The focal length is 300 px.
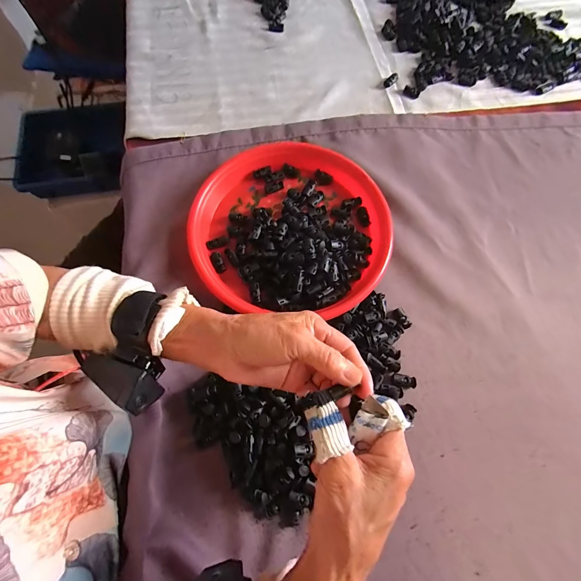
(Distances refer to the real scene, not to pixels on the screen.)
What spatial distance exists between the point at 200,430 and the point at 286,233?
0.255 metres

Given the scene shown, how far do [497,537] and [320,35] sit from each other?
2.531 feet

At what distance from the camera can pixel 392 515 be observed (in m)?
0.191

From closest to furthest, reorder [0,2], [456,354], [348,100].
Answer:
[456,354]
[348,100]
[0,2]

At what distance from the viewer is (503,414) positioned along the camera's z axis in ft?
1.134

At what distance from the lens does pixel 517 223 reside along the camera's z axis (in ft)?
1.413

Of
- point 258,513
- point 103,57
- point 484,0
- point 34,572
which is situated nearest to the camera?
point 34,572

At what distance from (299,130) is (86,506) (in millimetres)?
515

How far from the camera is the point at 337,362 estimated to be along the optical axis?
0.723 ft

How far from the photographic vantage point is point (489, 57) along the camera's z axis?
0.518 meters

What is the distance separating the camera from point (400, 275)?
0.396 m

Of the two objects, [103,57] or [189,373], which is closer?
[189,373]

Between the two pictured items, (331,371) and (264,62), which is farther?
(264,62)

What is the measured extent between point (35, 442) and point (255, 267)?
0.842 feet

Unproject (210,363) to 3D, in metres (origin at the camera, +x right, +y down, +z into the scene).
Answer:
(-0.065, 0.060, 0.247)

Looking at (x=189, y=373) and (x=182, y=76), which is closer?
(x=189, y=373)

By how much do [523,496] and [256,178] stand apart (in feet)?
1.637

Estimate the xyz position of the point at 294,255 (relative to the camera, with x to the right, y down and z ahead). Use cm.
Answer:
(0.4, -4.2, 36.6)

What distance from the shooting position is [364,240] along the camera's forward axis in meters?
0.401

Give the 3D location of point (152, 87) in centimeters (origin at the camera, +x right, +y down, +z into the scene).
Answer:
(-22.6, -33.1, 49.4)

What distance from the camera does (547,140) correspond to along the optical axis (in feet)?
1.563

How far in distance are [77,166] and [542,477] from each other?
977mm

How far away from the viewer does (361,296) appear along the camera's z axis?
361 millimetres
